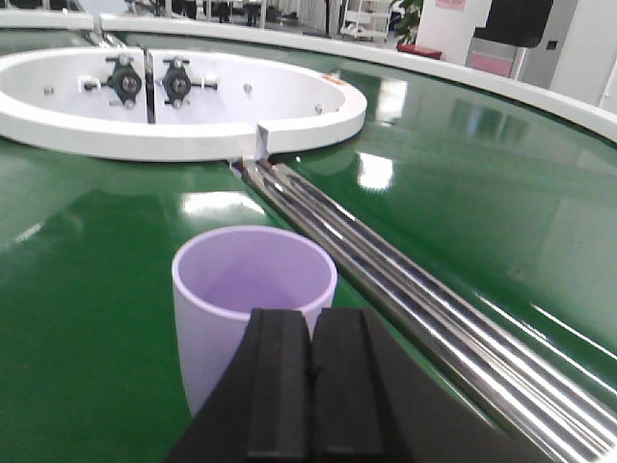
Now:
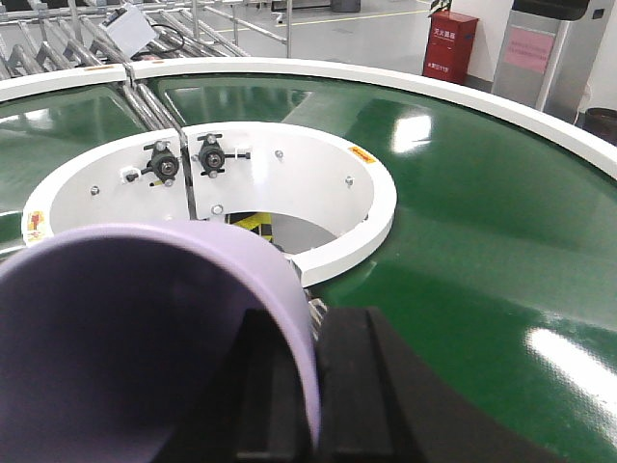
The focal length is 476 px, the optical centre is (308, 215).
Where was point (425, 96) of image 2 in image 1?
[394, 67]
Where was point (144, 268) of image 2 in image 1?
out of view
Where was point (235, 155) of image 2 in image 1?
[202, 85]
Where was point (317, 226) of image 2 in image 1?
hidden
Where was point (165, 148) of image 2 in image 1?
[128, 63]
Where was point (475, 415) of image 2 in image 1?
on the gripper
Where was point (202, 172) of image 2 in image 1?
[166, 100]
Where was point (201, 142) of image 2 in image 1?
[166, 65]
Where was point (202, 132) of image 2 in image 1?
[169, 55]
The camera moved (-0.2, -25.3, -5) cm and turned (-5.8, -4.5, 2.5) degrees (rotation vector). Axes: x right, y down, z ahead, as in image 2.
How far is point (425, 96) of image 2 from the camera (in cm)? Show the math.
In image 1: (394, 67)
Lens distortion: small
With the camera's turn undone = (394, 67) rotated by (5.8, 4.5, -2.5) degrees = (429, 4)
Parallax in y = 4 - 96 = -92 px
Pixels from centre = 4 - 215 = -211 px
Depth = (focal length × move down - pixels from centre × move ahead) / parallax = (476 × (-25.3) - (-211) × (-5)) / (-92) = (-12042.8 - 1055) / (-92) = -13097.8 / (-92) = 142.4 cm
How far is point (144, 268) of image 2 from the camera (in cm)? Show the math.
In image 1: out of view, so can't triangulate
Depth ≈ 15.8 cm
